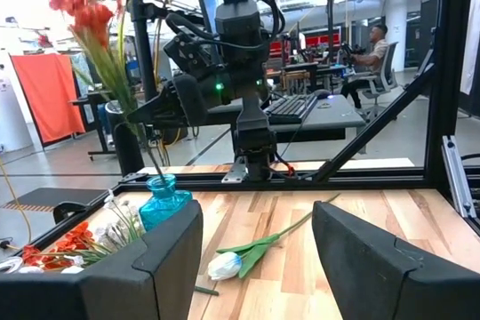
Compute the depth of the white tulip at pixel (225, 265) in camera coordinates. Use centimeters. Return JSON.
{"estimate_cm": 39}
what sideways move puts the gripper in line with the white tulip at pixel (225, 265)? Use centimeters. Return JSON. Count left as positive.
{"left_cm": 2}
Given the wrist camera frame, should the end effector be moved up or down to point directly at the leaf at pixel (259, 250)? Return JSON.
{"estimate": "down"}
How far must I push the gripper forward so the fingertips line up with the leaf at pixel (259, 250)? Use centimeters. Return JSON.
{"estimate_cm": 27}
